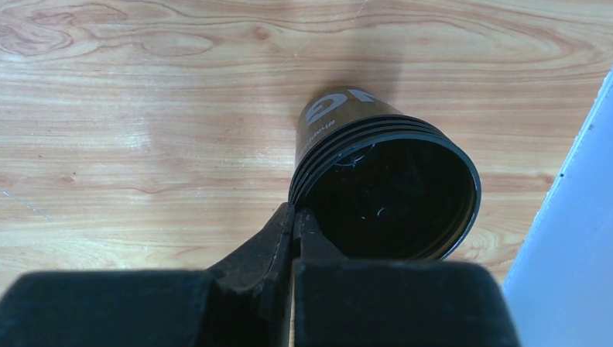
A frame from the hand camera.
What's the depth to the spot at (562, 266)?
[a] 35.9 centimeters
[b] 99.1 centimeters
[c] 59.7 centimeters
a
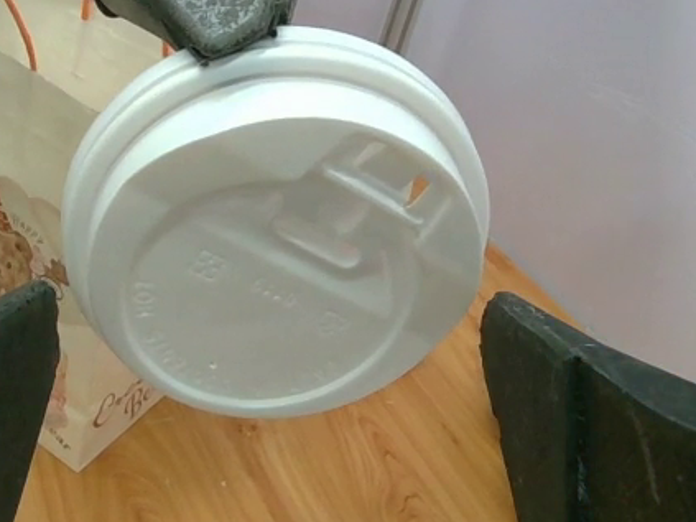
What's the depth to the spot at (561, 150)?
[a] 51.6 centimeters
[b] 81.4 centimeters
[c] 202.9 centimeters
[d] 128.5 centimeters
b
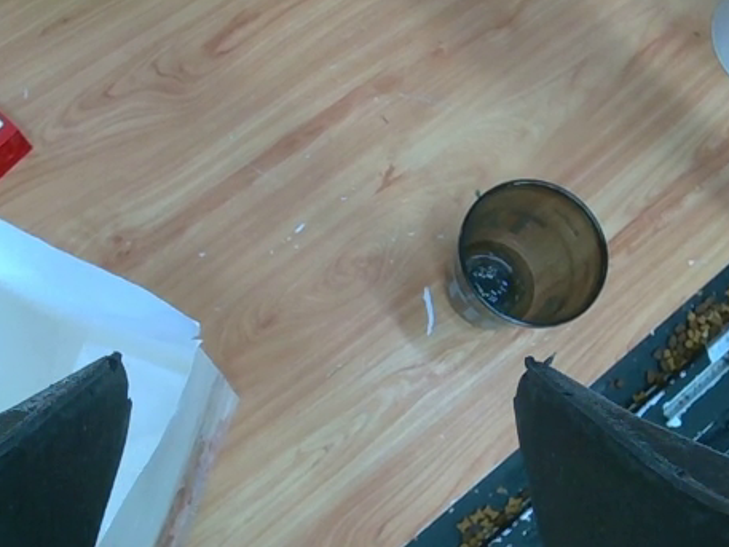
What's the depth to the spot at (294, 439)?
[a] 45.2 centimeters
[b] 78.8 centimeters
a
